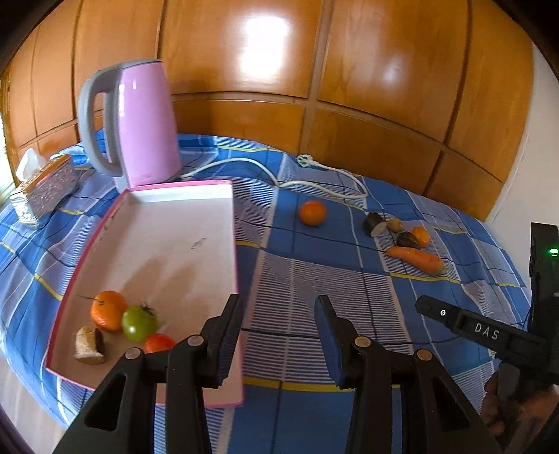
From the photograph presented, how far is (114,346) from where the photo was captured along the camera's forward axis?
0.134 meters

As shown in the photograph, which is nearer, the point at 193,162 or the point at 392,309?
the point at 392,309

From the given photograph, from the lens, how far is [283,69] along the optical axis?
351 millimetres

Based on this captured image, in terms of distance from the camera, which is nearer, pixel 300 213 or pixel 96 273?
pixel 96 273

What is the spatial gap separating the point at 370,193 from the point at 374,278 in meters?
0.248

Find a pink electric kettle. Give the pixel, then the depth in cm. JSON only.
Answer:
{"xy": [138, 126], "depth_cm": 24.3}

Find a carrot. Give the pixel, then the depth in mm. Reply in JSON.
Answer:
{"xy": [416, 259], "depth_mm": 272}

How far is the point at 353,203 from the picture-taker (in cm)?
37.6

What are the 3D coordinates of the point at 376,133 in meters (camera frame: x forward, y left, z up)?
(0.427, -0.236, 0.262)

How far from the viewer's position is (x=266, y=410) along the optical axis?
5.00 inches

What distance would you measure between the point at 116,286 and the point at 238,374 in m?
0.167

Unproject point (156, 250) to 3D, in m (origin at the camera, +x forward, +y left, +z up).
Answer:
(0.230, 0.147, -0.009)

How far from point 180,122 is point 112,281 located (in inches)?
16.87

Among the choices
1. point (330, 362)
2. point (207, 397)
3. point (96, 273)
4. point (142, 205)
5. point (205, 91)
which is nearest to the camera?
point (330, 362)

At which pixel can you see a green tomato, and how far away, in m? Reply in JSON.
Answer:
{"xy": [138, 323], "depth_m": 0.135}

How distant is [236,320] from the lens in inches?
3.99

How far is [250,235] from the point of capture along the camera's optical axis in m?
0.274

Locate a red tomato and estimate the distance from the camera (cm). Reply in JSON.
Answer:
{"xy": [158, 343], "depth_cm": 13.1}

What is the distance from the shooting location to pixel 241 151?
46.4cm

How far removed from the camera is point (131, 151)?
0.260 metres

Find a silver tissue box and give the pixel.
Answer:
(44, 187)

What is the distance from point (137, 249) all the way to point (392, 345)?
12.25 inches

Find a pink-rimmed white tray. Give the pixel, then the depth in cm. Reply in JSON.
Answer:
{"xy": [182, 224], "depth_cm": 26.9}
